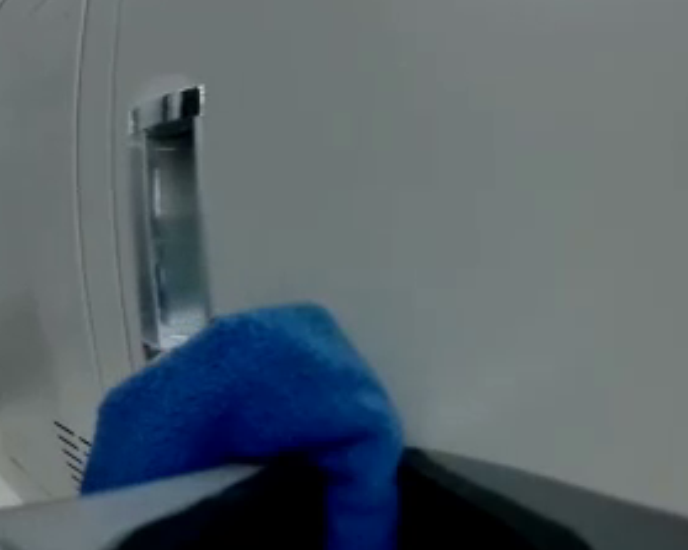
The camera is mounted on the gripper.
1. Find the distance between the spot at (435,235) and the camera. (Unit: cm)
9.6 centimeters
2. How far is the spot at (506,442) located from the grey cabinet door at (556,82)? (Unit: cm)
9.7 centimeters
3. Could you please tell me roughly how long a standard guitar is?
About one metre
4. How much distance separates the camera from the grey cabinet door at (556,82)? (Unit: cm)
7.6 centimeters
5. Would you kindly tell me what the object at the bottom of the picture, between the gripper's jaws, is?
It is a bunched-up blue cloth.
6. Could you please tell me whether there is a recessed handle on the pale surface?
Yes, there is a shiny recessed handle set into the pale surface.
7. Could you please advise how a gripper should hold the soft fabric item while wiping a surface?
Grip it firmly by a thick, bunched part so that it doesn't slip, and press only lightly against the surface.
